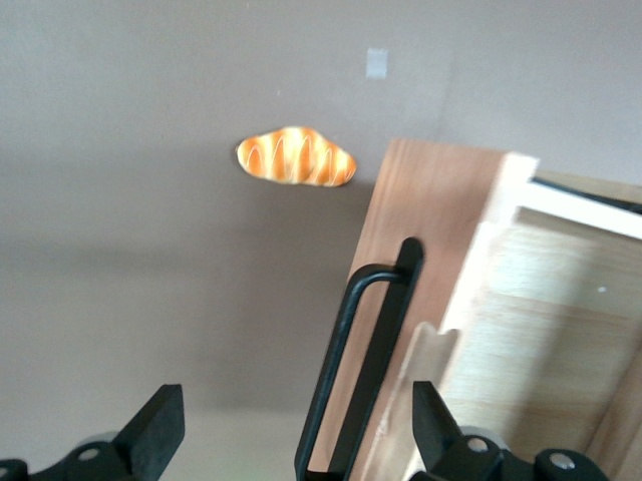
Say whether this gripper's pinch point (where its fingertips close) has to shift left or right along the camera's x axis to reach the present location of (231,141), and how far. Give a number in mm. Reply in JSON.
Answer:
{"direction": "left", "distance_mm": 92}

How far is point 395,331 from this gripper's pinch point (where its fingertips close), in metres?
0.080

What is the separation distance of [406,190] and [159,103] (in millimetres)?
304

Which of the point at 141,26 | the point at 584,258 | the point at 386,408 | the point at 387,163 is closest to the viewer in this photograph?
the point at 386,408

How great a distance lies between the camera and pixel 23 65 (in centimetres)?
37.6

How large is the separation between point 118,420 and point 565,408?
52.6 cm

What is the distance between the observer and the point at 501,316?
0.324 meters

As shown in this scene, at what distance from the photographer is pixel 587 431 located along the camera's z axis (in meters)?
0.384

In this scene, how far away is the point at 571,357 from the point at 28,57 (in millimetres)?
584

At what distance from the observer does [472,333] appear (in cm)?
32.3

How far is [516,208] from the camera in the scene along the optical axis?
17.8 centimetres

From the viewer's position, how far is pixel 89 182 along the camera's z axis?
0.418m

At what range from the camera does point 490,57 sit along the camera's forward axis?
0.469m

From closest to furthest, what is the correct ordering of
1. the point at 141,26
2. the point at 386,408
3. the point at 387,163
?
the point at 386,408 < the point at 387,163 < the point at 141,26

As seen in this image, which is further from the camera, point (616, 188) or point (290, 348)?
point (290, 348)

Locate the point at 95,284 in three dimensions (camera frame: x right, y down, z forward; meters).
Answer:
(-0.266, 0.044, 0.451)

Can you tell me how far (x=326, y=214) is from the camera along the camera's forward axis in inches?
19.10

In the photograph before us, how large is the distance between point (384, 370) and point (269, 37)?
36.1cm

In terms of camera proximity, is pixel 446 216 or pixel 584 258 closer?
pixel 446 216

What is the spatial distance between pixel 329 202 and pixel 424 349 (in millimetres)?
298

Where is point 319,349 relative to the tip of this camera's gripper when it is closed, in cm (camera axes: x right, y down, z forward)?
(0.6, 9.0, 37.7)

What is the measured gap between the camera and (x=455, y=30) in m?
0.451

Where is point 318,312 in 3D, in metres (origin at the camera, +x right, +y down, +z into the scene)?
(-0.008, 0.088, 0.523)

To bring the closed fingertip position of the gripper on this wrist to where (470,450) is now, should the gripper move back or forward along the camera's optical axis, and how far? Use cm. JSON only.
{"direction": "back", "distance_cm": 6.2}

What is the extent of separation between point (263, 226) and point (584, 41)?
465mm

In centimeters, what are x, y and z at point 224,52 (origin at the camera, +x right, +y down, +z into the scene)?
(-10.5, -20.5, 40.8)

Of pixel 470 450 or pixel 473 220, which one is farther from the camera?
pixel 473 220
